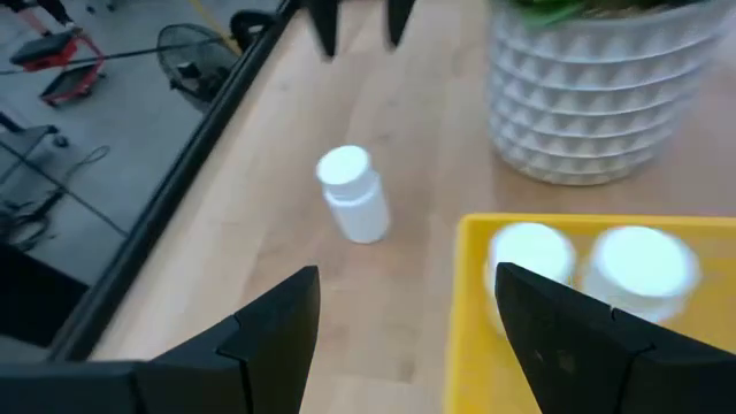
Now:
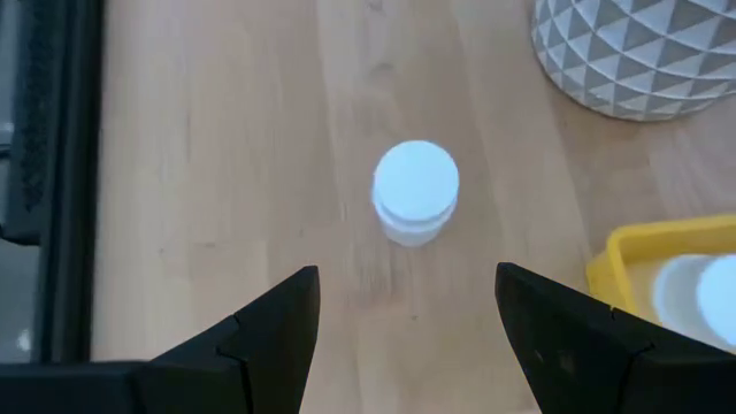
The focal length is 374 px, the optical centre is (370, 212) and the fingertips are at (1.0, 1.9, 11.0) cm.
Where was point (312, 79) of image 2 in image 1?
[336, 140]
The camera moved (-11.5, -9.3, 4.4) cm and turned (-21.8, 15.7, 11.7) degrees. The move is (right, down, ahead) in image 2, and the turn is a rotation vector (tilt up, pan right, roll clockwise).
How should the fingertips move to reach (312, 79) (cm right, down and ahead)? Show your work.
In image 1: (336, 140)
Lens distortion: small
With the camera's turn undone = (336, 140) rotated by (21.8, -15.7, -11.7) degrees = (176, -18)
Parallax in x = 176 - 312 = -136 px
Pixels from centre = 176 - 370 = -194 px
Depth = (focal length · move right - pixels from centre · move ahead) / parallax = (374 · (-11.5) - (-194) · 4.4) / (-136) = (-4301 - (-853.6)) / (-136) = -3447.4 / (-136) = 25.3 cm
Right of the camera = (x - centre x) · depth / focal length = (312 - 370) · 25.3 / 374 = -3.9 cm
Down from the camera = (y - centre y) · depth / focal length = (79 - 212) · 25.3 / 374 = -9.0 cm
From the fingertips = (right, down, depth) - fingertips = (-3.9, -9.0, 25.3) - (1.0, 1.9, 11.0) = (-4.9, -10.9, 14.3) cm
Between the fingers? no
